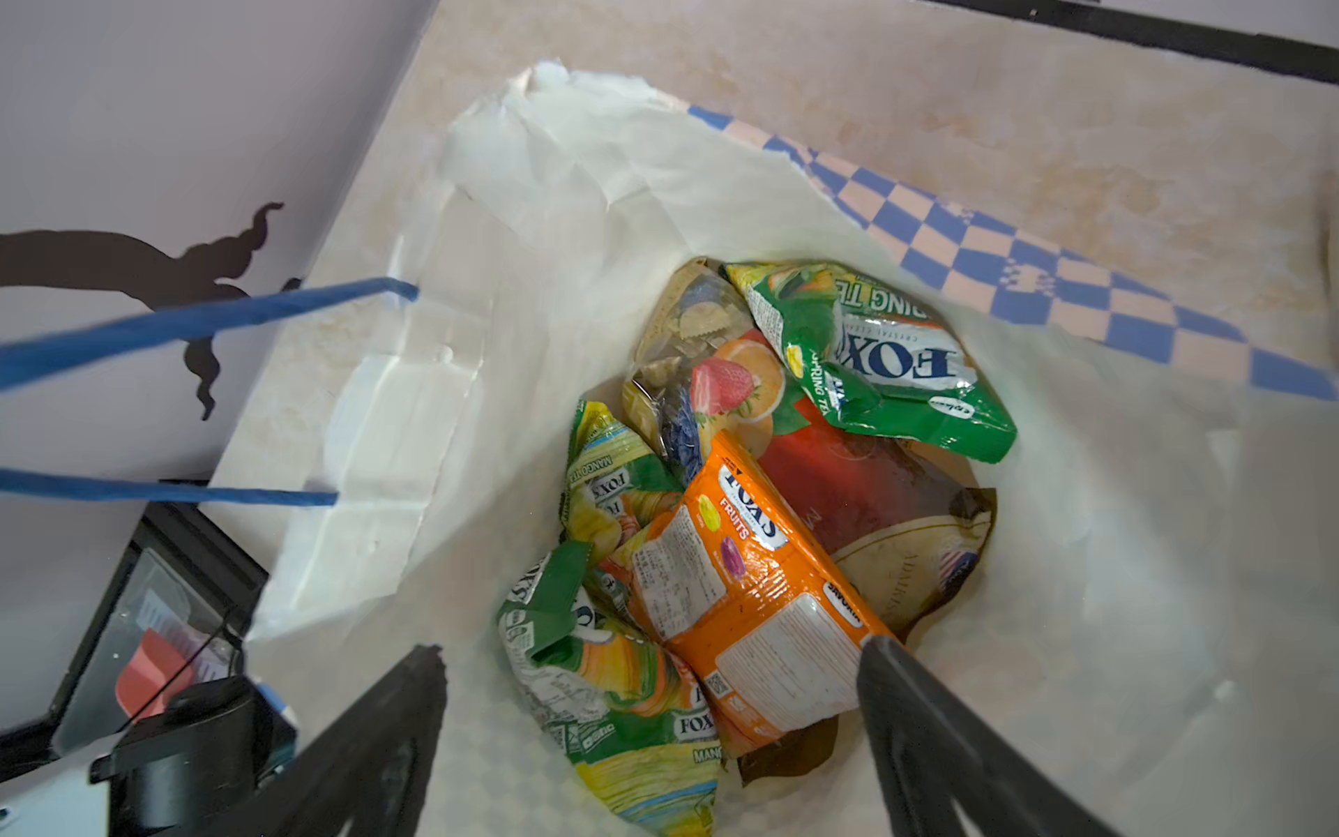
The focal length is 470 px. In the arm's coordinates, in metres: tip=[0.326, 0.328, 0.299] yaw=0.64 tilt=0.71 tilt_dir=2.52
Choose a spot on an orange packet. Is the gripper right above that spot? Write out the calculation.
Orange packet: pixel (727, 582)
Going straight down, the gripper lands at: (728, 575)
Gap right in the image ≈ 0.000 m
Gap up in the image ≈ -0.004 m
Image right, in the arm's axes = (cos(yaw), sin(yaw)) = (cos(0.64), sin(0.64)) = (0.802, 0.597)
Image up, in the arm's axes = (-sin(yaw), cos(yaw)) = (-0.597, 0.802)
Move = gap right * image right + gap up * image up = 0.000 * (0.802, 0.597) + (-0.004) * (-0.597, 0.802) = (0.002, -0.003) m
Goal = tip + move = (0.326, 0.328) + (0.002, -0.003) = (0.328, 0.325) m
Distance to move = sqrt(0.002^2 + (-0.003)^2) = 0.004 m
Lined up (within 0.02 m)? 0.004 < 0.02, so yes
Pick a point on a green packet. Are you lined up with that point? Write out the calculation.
Green packet: pixel (890, 379)
Going straight down, the gripper lands at: (728, 575)
Gap right in the image ≈ 0.083 m
Gap up in the image ≈ 0.089 m
Image right, in the arm's axes = (cos(yaw), sin(yaw)) = (cos(0.64), sin(0.64)) = (0.802, 0.597)
Image up, in the arm's axes = (-sin(yaw), cos(yaw)) = (-0.597, 0.802)
Move = gap right * image right + gap up * image up = 0.083 * (0.802, 0.597) + 0.089 * (-0.597, 0.802) = (0.013, 0.121) m
Goal = tip + move = (0.326, 0.328) + (0.013, 0.121) = (0.339, 0.449) m
Distance to move = sqrt(0.013^2 + 0.121^2) = 0.122 m
Lined up (within 0.02 m)? 0.122 >= 0.02, so no
